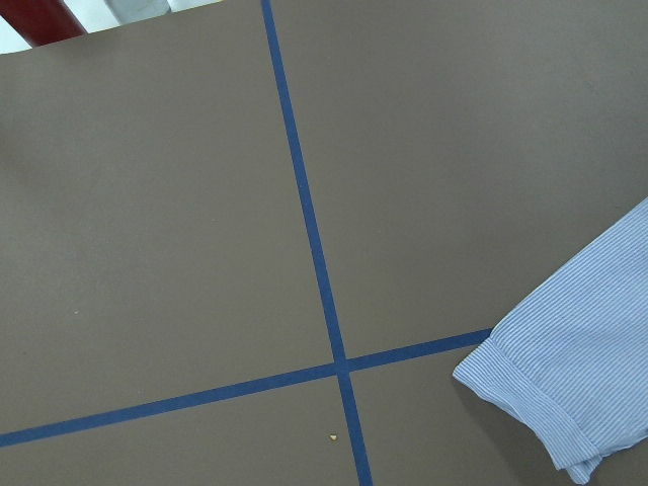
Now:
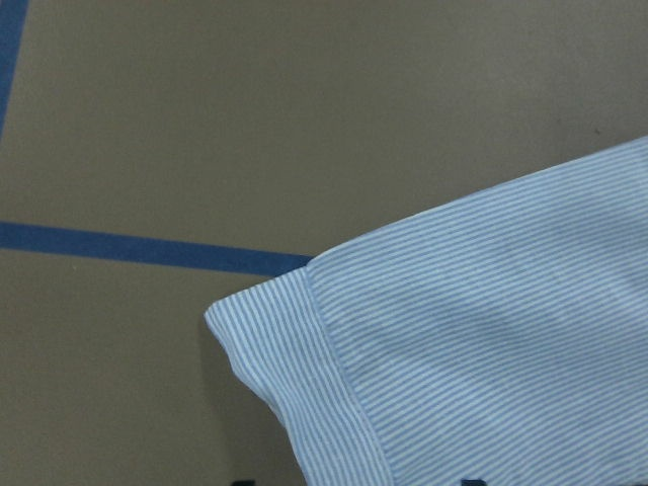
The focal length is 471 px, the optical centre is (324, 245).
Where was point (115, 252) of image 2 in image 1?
[402, 359]
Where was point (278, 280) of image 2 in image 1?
[479, 347]
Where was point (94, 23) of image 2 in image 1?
[350, 260]
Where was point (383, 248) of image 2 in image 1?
[523, 314]
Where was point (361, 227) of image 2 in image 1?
[508, 307]
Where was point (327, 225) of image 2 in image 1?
[491, 312]
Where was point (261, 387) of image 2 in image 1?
[493, 400]
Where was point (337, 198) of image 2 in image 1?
[490, 298]
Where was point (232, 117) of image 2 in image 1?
[426, 278]
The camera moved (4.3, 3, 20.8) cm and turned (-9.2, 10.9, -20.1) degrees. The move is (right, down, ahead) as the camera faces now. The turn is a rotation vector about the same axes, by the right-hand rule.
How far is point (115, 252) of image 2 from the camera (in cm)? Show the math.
In image 1: (402, 359)
Lens distortion: small
Corrected for the turn = (402, 359) rotated by (9.2, -10.9, 20.1) degrees = (283, 286)
Disparity in x = 283 − 115 = 168 px
Pixels from centre = 283 − 324 = -41 px
Depth = (focal length × move right − pixels from centre × move ahead) / disparity = (471 × 4.3 − (-41) × 20.8) / 168 = (2025.3 − (-852.8)) / 168 = 2878.1 / 168 = 17.1 cm
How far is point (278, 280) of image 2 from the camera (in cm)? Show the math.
In image 1: (479, 347)
Lens distortion: small
Corrected for the turn = (479, 347) rotated by (9.2, -10.9, 20.1) degrees = (355, 298)
Disparity in x = 355 − 278 = 77 px
Pixels from centre = 355 − 324 = 31 px
Depth = (focal length × move right − pixels from centre × move ahead) / disparity = (471 × 4.3 − 31 × 20.8) / 77 = (2025.3 − 644.8) / 77 = 1380.5 / 77 = 17.9 cm
